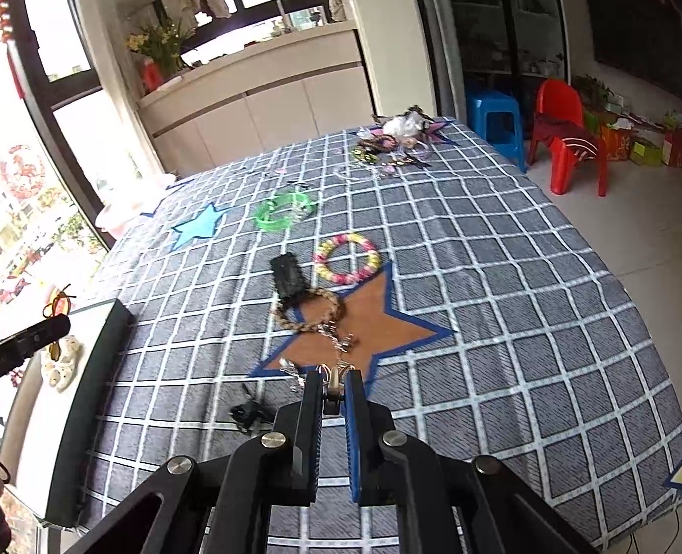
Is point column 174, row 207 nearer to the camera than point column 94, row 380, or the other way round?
point column 94, row 380
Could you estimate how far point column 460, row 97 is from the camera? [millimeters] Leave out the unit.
1156
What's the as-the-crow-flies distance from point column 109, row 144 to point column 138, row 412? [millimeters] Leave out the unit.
1607
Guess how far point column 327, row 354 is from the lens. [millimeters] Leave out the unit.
234
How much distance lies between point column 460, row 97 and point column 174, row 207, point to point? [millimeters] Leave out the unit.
1277
